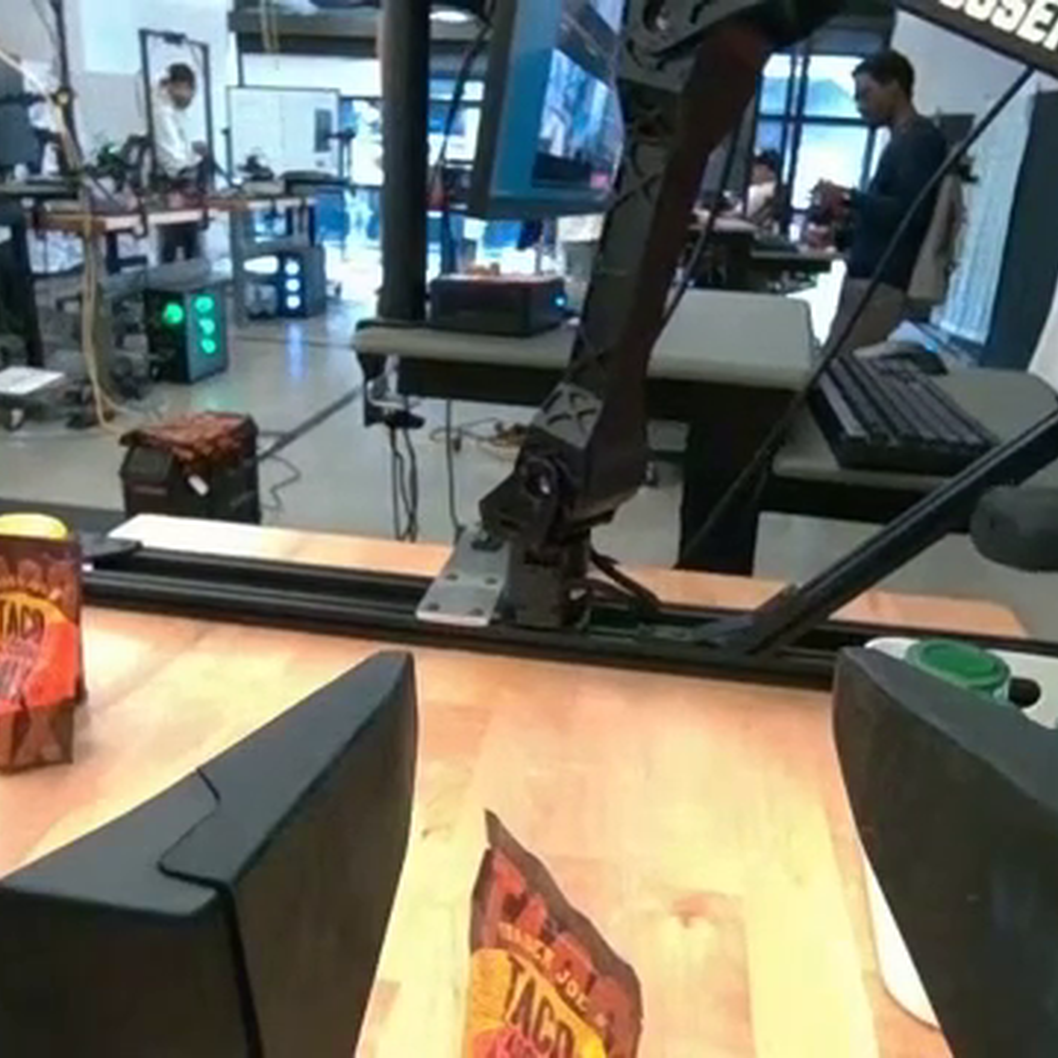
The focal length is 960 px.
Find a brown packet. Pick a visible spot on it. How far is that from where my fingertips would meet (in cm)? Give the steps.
Where the fingertips would meet: pixel (616, 704), depth: about 11.0 cm
Brown packet: pixel (13, 571), depth: about 48.7 cm
Ahead = object depth - fingertip depth = 48.7 - 11.0 = 37.7 cm
Right of the fingertips: about -27.5 cm
Down from the fingertips: about -0.2 cm
Total distance = sqrt(ahead^2 + right^2 + down^2) = sqrt(37.7^2 + (-27.5)^2 + (-0.2)^2) = 46.7 cm
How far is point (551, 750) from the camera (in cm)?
54.4
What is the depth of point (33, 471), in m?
3.775
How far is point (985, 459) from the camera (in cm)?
57.5
